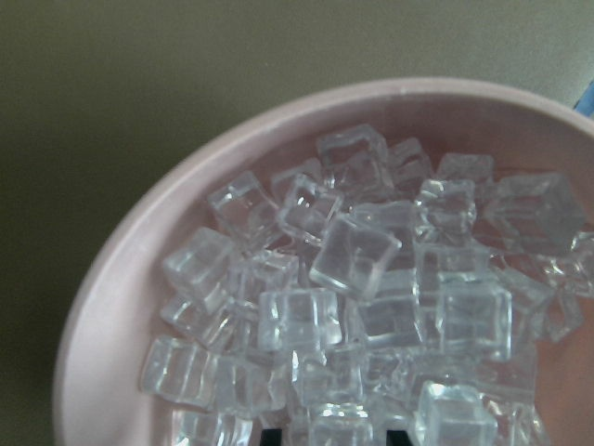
**Give the depth of point (284, 334) relative to the camera.
A. 14.8 centimetres
B. 31.3 centimetres**
A. 14.8 centimetres

**How far away from the viewer does the ice at (353, 307) sit?
A. 59.5 centimetres
B. 24.4 centimetres
C. 38.1 centimetres
D. 15.6 centimetres**
D. 15.6 centimetres

**Please compare point (40, 329) and point (453, 333) and say which is nearer to the camera.
A. point (453, 333)
B. point (40, 329)**
A. point (453, 333)

**How far is point (264, 88) from me, looking through this camera?
A. 19.4 centimetres
B. 11.8 centimetres
C. 7.1 centimetres**
A. 19.4 centimetres

